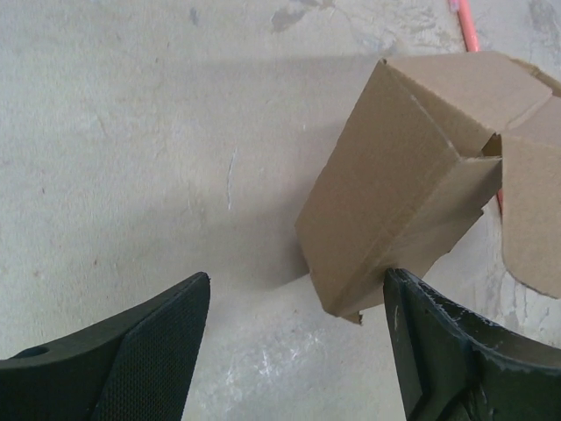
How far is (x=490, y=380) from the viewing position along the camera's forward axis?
2.30 inches

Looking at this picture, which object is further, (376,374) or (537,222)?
(376,374)

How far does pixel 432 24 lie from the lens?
0.339 metres

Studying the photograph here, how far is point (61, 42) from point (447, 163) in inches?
7.38

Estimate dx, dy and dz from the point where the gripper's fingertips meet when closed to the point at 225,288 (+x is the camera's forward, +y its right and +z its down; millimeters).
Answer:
(62, -38, 17)

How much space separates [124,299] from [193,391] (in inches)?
2.28

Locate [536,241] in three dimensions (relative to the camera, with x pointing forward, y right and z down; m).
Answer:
(0.101, 0.074, 0.009)

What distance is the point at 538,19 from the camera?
453mm

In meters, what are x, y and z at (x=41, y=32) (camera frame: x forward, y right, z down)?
(0.189, -0.111, -0.084)

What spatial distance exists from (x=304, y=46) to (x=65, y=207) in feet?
0.588

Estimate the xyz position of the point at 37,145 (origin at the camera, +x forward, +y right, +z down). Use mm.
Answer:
(181, -108, -29)

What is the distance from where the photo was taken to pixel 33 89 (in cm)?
18.4

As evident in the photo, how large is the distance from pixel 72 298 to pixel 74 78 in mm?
104

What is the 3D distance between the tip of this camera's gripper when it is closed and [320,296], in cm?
3.0

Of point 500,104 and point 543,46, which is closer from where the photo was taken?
point 500,104

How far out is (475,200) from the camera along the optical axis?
13.7 cm

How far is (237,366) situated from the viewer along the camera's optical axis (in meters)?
0.207

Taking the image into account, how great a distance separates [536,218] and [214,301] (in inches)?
6.23

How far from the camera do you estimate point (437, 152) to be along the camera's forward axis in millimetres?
118

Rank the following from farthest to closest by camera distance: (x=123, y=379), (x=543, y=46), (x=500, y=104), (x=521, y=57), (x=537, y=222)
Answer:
(x=543, y=46)
(x=521, y=57)
(x=500, y=104)
(x=537, y=222)
(x=123, y=379)

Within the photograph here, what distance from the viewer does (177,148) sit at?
0.690ft

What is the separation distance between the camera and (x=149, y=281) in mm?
194

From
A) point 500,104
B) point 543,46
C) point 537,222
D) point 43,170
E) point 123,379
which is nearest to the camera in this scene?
point 123,379

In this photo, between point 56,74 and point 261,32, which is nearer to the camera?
point 56,74

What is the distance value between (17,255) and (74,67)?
91mm

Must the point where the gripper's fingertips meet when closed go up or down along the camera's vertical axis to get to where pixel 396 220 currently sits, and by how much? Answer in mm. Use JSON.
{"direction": "up", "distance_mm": 22}

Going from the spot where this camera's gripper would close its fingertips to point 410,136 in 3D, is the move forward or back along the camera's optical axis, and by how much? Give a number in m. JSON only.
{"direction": "back", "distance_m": 0.021}
